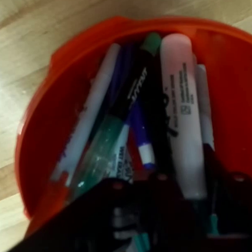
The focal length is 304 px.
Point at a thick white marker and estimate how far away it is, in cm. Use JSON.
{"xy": [182, 118], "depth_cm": 15.1}
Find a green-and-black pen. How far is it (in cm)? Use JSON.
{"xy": [134, 84], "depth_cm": 17.1}
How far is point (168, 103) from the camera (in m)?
0.158
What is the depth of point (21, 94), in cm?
19.8
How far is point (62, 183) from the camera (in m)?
0.150
